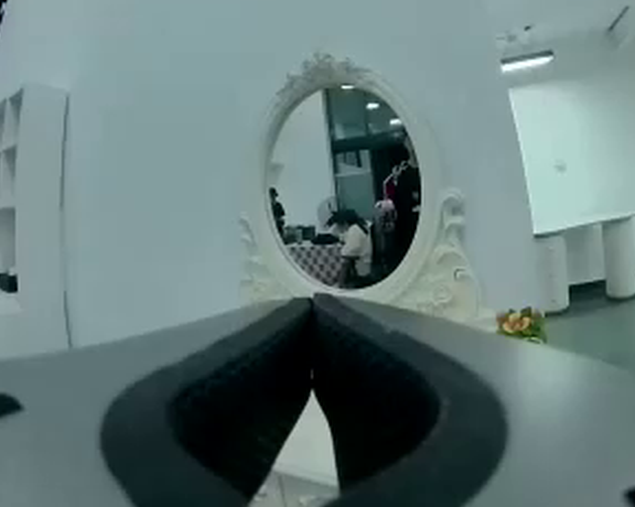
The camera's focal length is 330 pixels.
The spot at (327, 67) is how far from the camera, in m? 0.786 metres
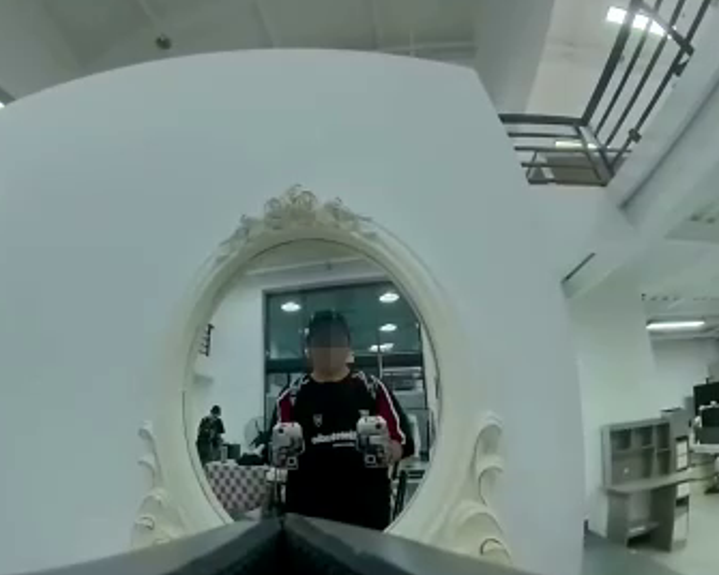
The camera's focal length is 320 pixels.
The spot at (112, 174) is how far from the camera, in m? 0.736 metres
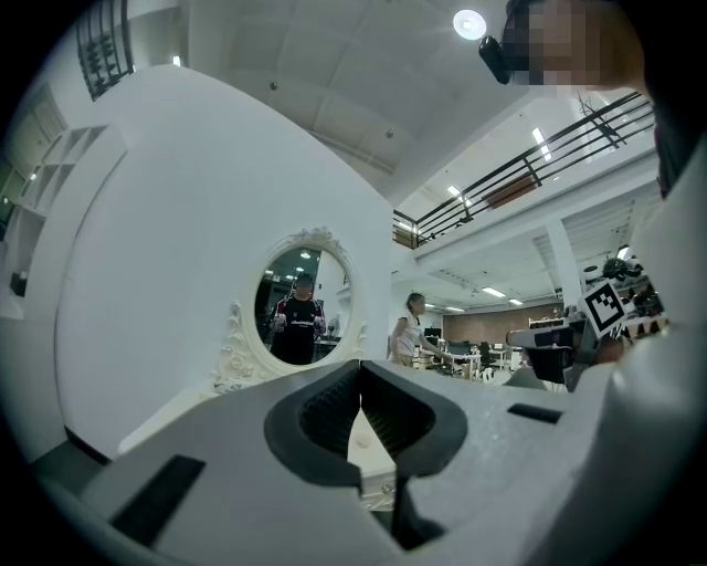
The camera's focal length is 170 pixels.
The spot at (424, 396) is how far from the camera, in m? 0.062 metres
